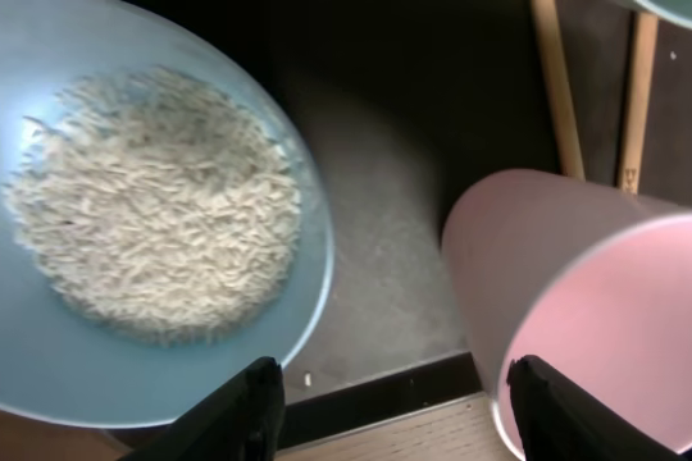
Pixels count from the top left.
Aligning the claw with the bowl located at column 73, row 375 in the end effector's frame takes 10cm left and 3cm down.
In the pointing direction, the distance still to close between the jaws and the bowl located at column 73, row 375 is 3cm.
